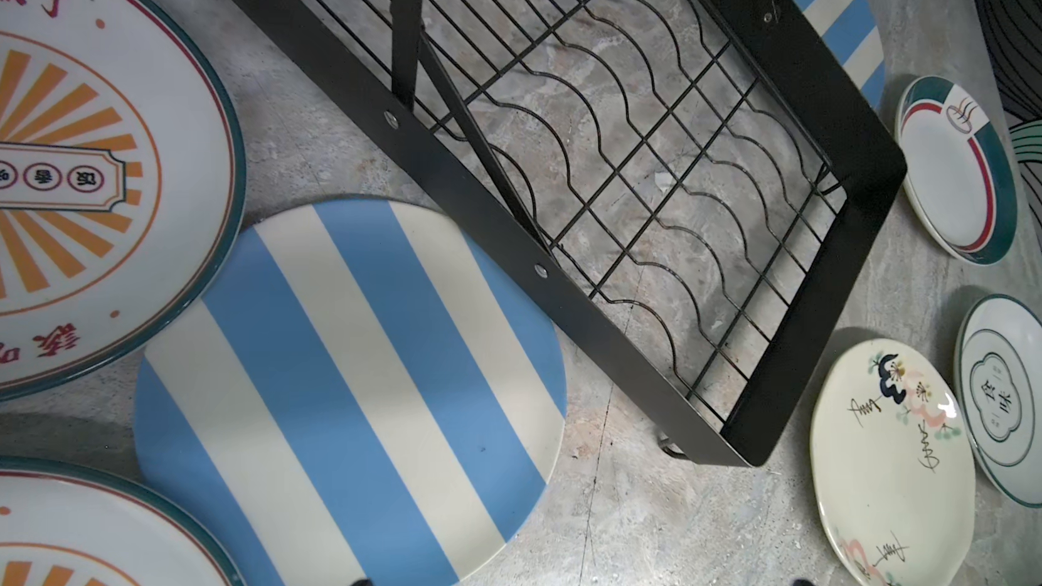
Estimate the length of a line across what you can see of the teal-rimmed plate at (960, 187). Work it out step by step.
Physical size ≈ 19.4 cm
Edges: (937, 77), (974, 262)
Size in pixels = √((974 − 937)² + (262 − 77)²) = 189 px
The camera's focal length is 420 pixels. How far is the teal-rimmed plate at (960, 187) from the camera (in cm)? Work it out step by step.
Distance from the camera = focal length × physical size / size in pixels = 420 × 19.4 / 189 = 43.1 cm
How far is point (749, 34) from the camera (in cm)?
33.7
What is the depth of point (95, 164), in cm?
19.7
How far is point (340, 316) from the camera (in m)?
0.226
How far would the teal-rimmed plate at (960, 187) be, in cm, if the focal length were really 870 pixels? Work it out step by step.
Distance from the camera = focal length × physical size / size in pixels = 870 × 19.4 / 189 = 89.3 cm
